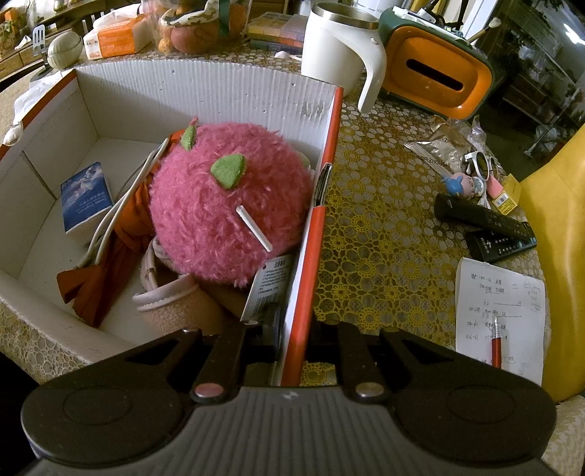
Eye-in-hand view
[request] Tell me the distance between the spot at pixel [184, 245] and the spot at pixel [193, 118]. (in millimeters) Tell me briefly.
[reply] From the spot at pixel [184, 245] to the spot at pixel [193, 118] it is 161 millimeters.
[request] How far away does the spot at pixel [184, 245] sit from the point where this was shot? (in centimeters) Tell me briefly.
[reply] The spot at pixel [184, 245] sits 13.1 centimeters from the camera.
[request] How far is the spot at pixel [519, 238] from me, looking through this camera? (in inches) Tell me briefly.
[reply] The camera sees the spot at pixel [519, 238] at a depth of 10.7 inches.
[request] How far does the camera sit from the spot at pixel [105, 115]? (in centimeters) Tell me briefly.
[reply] In this image, the depth of the spot at pixel [105, 115] is roughly 23.4 centimeters.
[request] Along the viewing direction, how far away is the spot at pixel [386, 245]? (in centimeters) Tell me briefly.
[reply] The spot at pixel [386, 245] sits 25.6 centimeters from the camera.
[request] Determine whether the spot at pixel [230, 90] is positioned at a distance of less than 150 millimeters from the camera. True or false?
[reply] false
